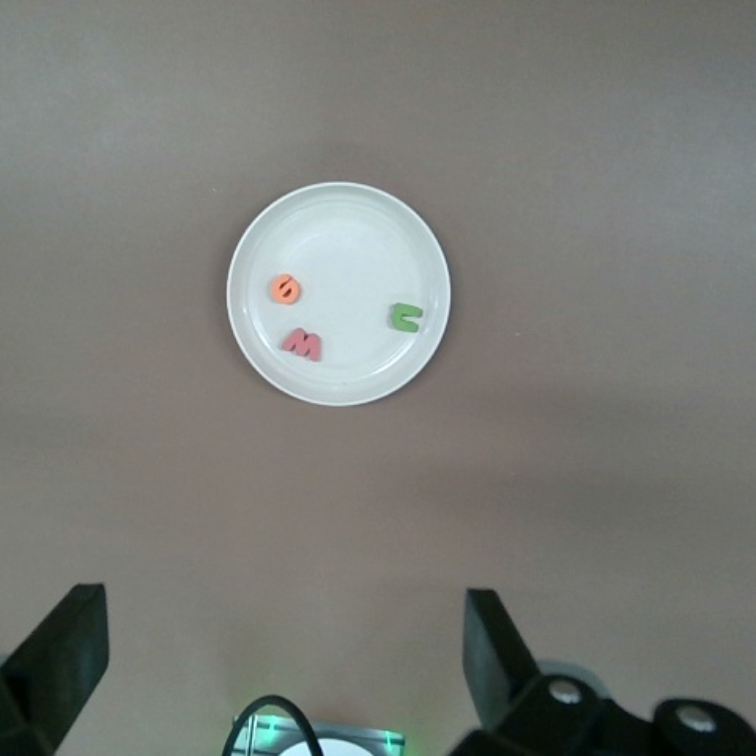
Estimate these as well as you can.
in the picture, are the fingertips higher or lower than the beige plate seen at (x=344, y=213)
lower
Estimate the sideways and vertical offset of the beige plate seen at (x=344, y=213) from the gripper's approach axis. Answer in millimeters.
right by 26 mm; up by 163 mm
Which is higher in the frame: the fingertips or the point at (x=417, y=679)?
the fingertips
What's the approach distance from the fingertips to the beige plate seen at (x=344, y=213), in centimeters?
39.6 cm
